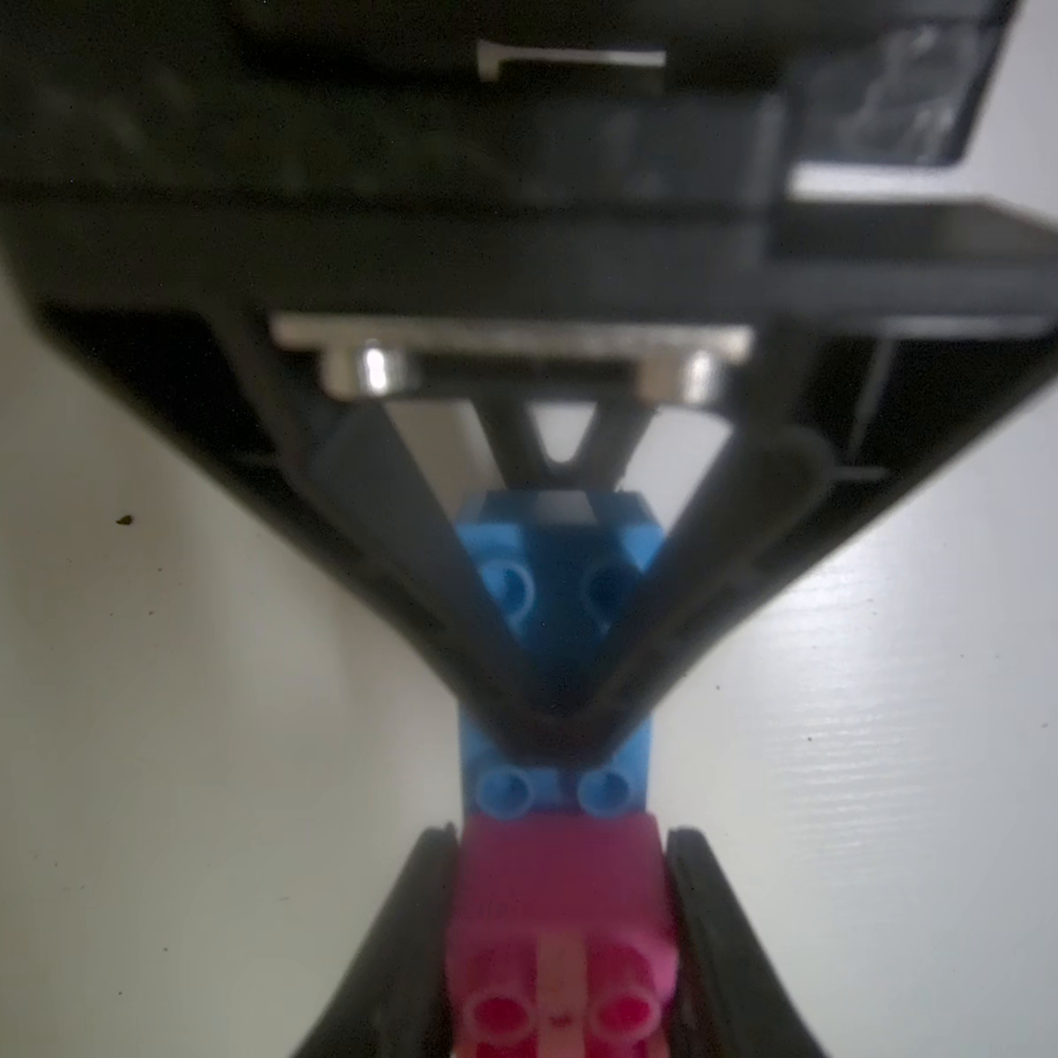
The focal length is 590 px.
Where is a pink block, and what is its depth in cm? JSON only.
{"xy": [562, 935], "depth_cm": 7.3}
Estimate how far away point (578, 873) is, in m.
0.080
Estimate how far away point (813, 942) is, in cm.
21.0
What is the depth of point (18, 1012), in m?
0.207
